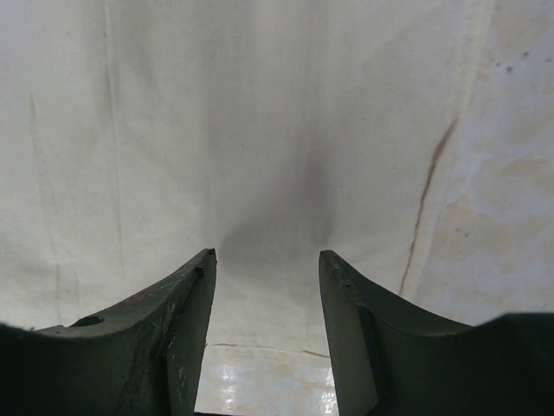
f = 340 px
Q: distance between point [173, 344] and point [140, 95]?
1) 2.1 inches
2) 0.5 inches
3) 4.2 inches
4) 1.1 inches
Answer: 3) 4.2 inches
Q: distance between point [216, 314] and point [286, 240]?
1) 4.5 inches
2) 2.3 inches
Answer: 2) 2.3 inches
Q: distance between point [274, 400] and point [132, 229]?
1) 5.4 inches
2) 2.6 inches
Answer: 1) 5.4 inches
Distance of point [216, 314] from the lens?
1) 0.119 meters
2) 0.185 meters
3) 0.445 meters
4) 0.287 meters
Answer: 2) 0.185 meters
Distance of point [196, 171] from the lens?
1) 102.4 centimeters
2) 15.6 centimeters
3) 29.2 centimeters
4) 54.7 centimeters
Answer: 2) 15.6 centimeters
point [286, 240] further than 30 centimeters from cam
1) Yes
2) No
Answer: 2) No
